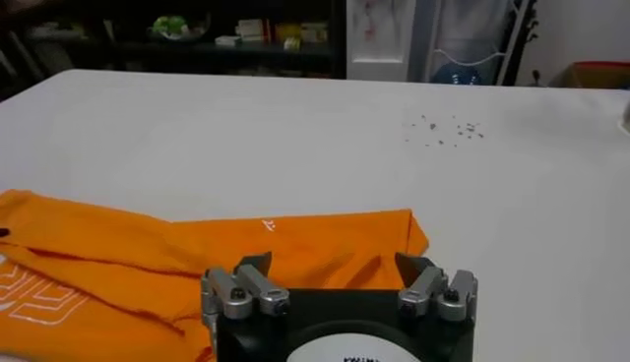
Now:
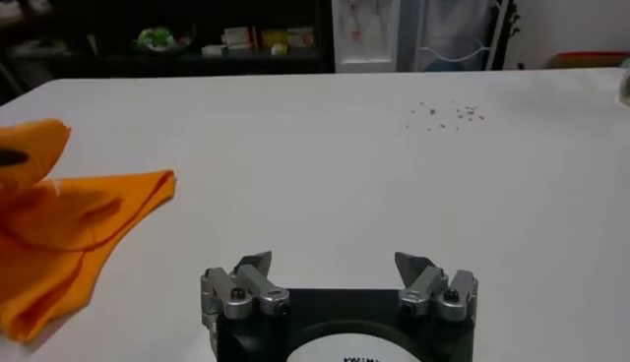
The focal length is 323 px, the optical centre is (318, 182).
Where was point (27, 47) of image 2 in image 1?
[46, 29]
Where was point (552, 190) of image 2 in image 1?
[543, 215]
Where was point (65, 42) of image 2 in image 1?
[82, 26]
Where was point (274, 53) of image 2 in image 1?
[286, 47]
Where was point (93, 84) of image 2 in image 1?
[107, 76]
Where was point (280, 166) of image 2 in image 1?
[281, 174]
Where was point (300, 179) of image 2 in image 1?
[300, 188]
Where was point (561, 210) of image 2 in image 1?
[549, 236]
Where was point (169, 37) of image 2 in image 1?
[184, 26]
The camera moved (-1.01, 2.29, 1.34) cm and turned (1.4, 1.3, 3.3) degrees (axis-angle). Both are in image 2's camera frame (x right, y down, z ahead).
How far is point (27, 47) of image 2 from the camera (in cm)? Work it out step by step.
Match in image 1: (46, 29)
Lens distortion: small
With the camera's turn undone = (46, 29) rotated by (-1.4, -1.3, -3.3) degrees = (28, 52)
Disparity in y = 52 - 47 = 5 px, too small to triangulate
Estimated depth ~ 217.9 cm
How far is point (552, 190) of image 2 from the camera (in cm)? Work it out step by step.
Match in image 1: (543, 215)
Lens distortion: small
With the camera's turn undone = (543, 215) rotated by (-1.4, -1.3, -3.3) degrees = (535, 210)
Disparity in y = 210 - 190 = 20 px
Pixels from centre = 210 - 182 = 28 px
Depth = (focal length * move down - pixels from centre * move ahead) / disparity = (323 * 2.29 - 28 * 1.34) / 20 = (739.67 - 37.52) / 20 = 702.15 / 20 = 35.1 cm
